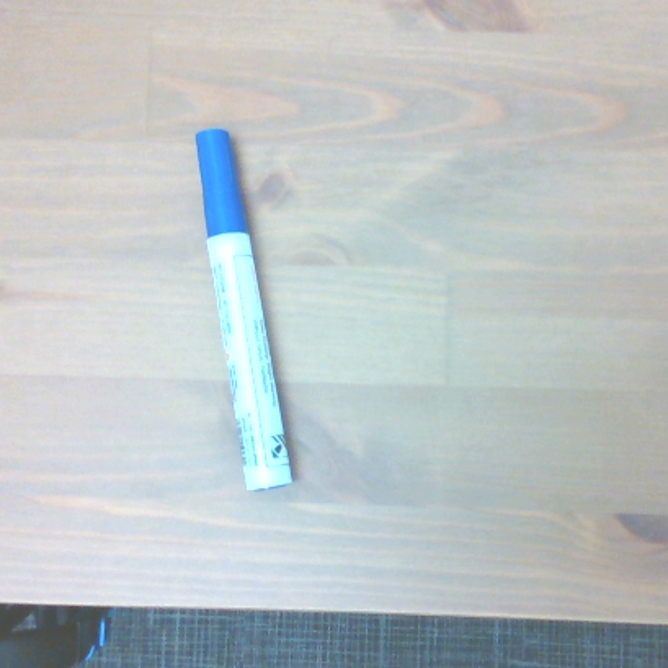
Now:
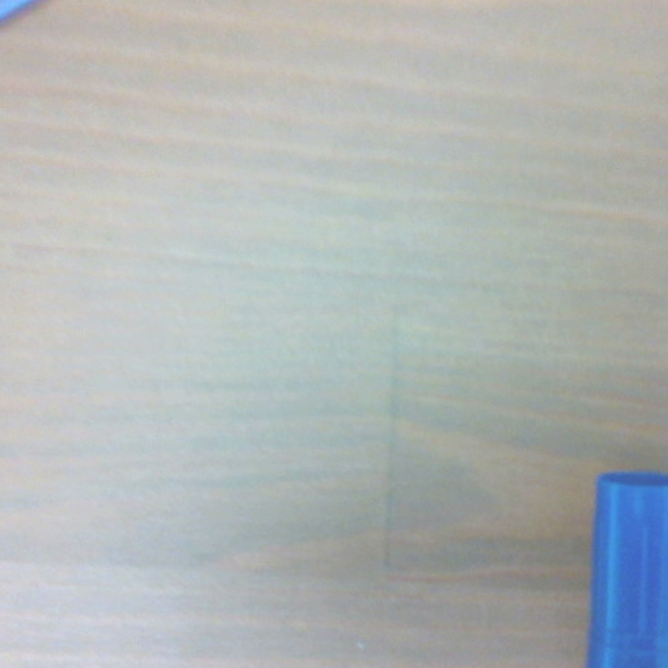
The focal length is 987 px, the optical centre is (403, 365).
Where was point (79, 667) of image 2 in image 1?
[14, 182]
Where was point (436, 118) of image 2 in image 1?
out of view
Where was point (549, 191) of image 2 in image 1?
out of view
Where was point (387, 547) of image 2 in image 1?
[147, 127]
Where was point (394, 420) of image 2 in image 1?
[148, 72]
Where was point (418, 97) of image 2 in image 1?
out of view
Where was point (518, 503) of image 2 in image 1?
[203, 107]
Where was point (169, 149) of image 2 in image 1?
out of view
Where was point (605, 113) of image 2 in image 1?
out of view
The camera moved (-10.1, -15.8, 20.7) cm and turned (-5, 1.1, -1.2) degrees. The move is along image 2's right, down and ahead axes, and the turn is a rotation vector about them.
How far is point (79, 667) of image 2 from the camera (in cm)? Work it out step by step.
Match in image 1: (14, 182)
Lens distortion: small
Corrected for the turn = (14, 182) rotated by (5, -1.1, 1.2) degrees = (-12, 81)
Shift in y = 81 − 667 = -586 px
Pixels from centre = 81 − 365 = -284 px
Depth = (focal length × move down − pixels from centre × move ahead) ÷ shift = (987 × (-15.8) − (-284) × 20.7) ÷ (-586) = (-15594.6 − (-5878.8)) ÷ (-586) = -9715.8 ÷ (-586) = 16.6 cm
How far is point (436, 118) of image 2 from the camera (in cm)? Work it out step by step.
Match in image 1: out of view, so can't triangulate
Estimated depth ≈ 16.0 cm
